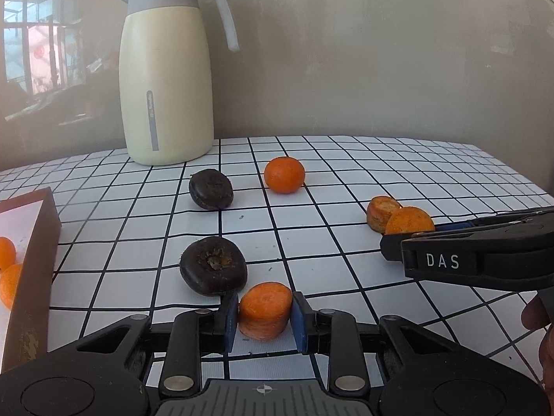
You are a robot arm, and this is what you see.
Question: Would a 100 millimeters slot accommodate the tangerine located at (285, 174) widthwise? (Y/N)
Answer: Y.

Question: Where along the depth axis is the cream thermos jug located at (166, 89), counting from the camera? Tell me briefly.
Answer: The cream thermos jug located at (166, 89) has a depth from the camera of 317 millimeters.

